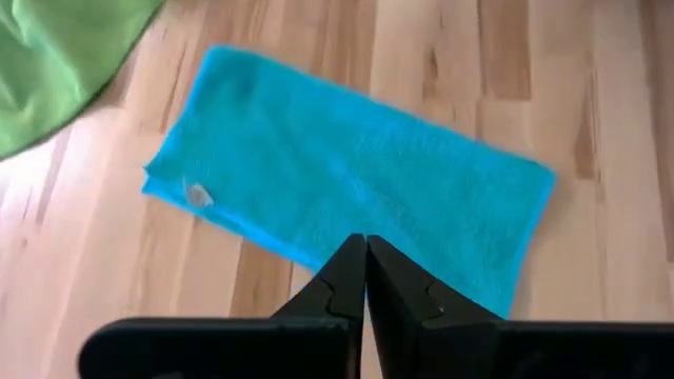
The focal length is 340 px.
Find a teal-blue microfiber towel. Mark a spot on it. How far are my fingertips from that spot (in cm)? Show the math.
Where the fingertips would meet: at (371, 251), depth: about 11.0 cm
Teal-blue microfiber towel: at (305, 166), depth: about 27.7 cm
Ahead = object depth - fingertip depth = 27.7 - 11.0 = 16.7 cm
Right of the fingertips: about -3.7 cm
Down from the fingertips: about -4.0 cm
Straight-line distance = sqrt(ahead^2 + right^2 + down^2) = sqrt(16.7^2 + (-3.7)^2 + (-4.0)^2) = 17.6 cm
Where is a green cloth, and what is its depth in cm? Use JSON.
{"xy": [66, 37], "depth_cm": 31.4}
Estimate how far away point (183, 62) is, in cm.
31.4
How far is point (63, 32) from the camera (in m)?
0.315
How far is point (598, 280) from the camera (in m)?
0.238
